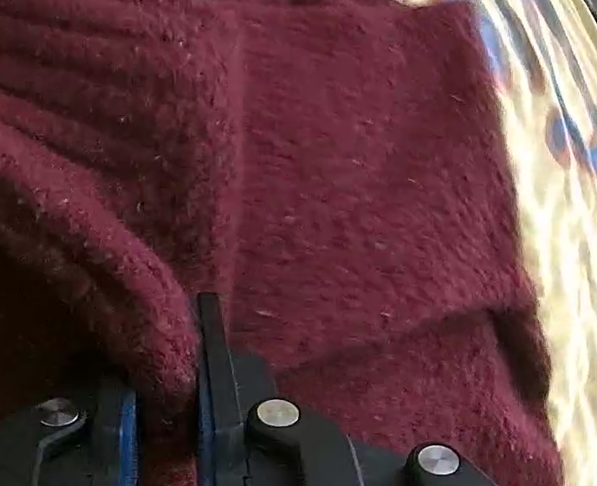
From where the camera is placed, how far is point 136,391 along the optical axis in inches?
3.70

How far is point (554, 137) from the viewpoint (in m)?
0.39

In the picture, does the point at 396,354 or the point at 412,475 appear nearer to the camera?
the point at 412,475

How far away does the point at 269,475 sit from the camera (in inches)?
3.01

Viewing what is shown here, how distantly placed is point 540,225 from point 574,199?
0.07 meters

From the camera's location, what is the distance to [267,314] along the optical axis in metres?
0.17

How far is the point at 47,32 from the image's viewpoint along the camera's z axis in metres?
0.11

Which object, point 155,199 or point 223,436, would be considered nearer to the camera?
point 223,436

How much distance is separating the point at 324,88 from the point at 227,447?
17.4cm

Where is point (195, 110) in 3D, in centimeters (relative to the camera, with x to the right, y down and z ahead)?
(-2.4, -3.2, 12.4)

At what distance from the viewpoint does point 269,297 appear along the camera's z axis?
0.574 ft

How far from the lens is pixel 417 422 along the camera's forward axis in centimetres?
22.4

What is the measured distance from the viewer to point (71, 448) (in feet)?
0.24

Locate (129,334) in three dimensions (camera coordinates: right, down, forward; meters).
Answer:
(-0.031, 0.018, 0.096)

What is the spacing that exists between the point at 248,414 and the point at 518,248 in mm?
211

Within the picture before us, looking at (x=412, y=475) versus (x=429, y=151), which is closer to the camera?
(x=412, y=475)

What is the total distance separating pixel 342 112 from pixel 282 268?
8.0 cm

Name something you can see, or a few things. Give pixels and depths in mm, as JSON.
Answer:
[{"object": "sleeve", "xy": [73, 121], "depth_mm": 115}]
